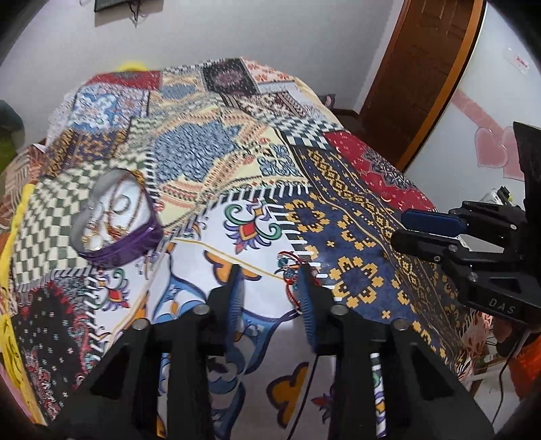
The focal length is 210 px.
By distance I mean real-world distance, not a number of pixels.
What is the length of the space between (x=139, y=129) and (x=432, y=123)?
49.19 inches

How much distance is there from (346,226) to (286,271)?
72 mm

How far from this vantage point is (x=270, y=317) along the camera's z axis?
0.122m

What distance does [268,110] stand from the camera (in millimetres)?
388

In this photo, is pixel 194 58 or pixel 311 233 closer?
pixel 311 233

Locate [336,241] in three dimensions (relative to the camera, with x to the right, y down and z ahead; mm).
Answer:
(53, 17, 162)

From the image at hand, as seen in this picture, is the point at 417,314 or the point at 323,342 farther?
the point at 417,314

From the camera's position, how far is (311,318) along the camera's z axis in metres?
0.080

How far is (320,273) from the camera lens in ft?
0.474

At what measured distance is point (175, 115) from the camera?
306mm

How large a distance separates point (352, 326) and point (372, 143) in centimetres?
212.7

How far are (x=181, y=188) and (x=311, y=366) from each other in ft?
0.666

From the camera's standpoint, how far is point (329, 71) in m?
1.405

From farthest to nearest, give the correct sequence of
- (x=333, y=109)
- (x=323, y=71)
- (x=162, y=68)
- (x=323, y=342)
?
(x=333, y=109) > (x=323, y=71) > (x=162, y=68) > (x=323, y=342)

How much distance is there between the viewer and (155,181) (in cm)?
21.0

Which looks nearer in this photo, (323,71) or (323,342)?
(323,342)

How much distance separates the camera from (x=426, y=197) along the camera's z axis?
26.0 cm

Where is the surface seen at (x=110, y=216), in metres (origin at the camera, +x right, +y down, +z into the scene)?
(-0.155, -0.003, 0.158)

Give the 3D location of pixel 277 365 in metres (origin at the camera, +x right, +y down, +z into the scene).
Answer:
(0.004, 0.085, 0.099)

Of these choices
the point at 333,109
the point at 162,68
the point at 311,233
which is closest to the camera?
the point at 311,233

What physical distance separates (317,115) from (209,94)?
277mm

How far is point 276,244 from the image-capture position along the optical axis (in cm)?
15.7

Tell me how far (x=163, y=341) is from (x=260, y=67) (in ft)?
2.457
